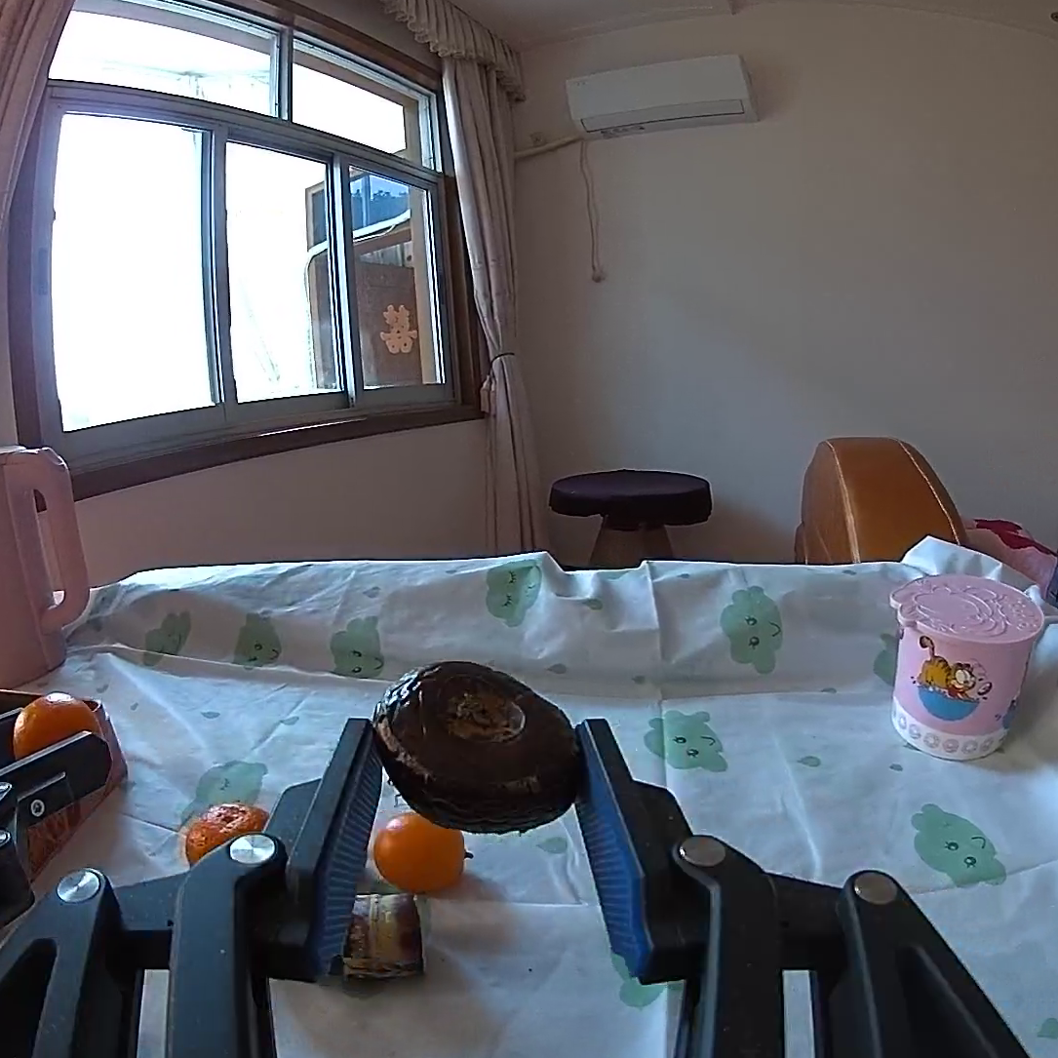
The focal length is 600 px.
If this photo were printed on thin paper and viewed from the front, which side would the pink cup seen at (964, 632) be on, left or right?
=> Right
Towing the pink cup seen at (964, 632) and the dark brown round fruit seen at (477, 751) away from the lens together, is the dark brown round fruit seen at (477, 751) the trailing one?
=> Yes
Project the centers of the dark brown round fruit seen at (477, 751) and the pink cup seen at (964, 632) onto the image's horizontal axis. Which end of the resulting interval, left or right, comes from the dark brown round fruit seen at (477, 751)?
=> Left
